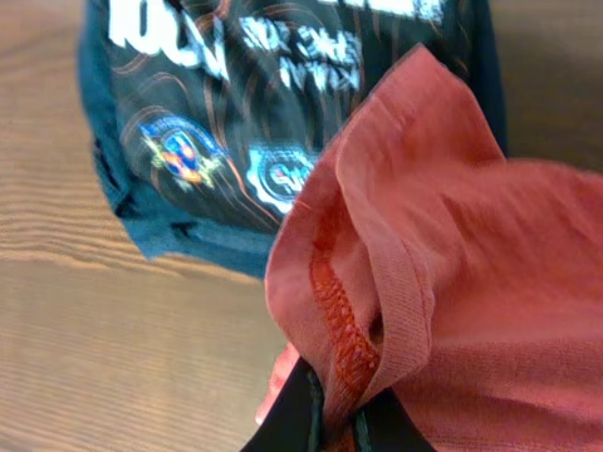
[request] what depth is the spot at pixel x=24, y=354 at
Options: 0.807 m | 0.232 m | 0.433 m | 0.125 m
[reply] 0.433 m
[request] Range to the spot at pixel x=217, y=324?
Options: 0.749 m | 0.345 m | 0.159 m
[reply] 0.345 m
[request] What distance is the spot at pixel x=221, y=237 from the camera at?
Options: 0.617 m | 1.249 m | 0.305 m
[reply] 0.305 m
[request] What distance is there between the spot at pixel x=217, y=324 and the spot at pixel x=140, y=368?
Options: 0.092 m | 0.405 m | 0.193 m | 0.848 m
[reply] 0.092 m
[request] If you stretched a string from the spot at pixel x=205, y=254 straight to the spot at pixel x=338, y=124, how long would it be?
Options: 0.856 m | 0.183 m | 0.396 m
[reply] 0.183 m
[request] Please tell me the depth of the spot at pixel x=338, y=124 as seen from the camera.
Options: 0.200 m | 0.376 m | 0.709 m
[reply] 0.200 m
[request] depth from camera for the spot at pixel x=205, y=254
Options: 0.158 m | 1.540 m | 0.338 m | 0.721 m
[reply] 0.338 m
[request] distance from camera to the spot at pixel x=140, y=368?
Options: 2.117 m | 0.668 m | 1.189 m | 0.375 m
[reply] 0.375 m
